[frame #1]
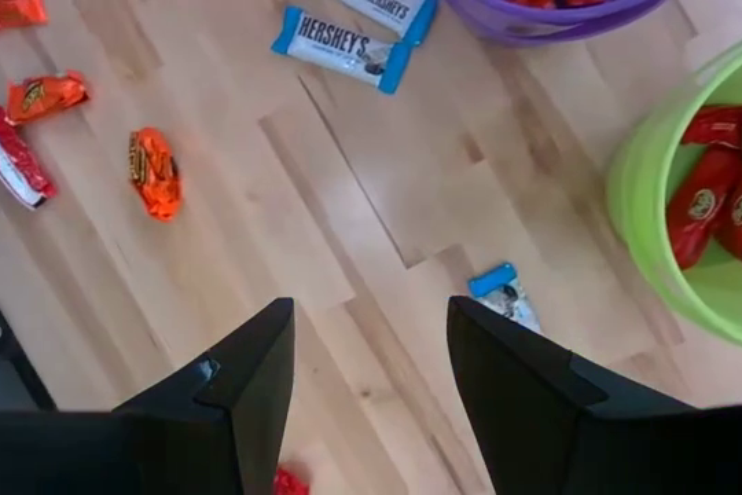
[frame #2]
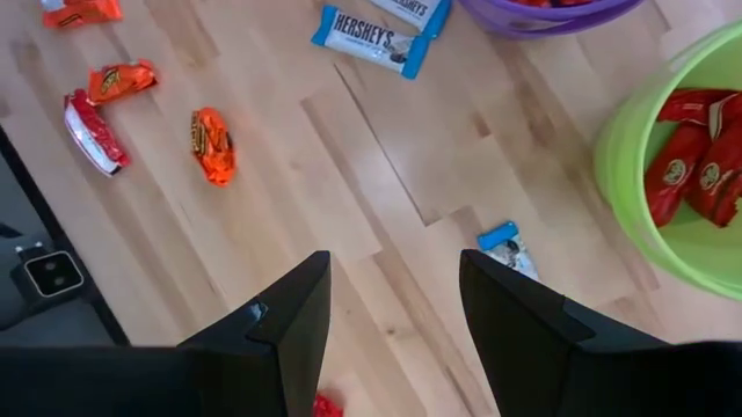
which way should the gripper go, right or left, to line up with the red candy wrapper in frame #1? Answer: Left.
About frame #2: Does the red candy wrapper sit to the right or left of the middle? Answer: Left.
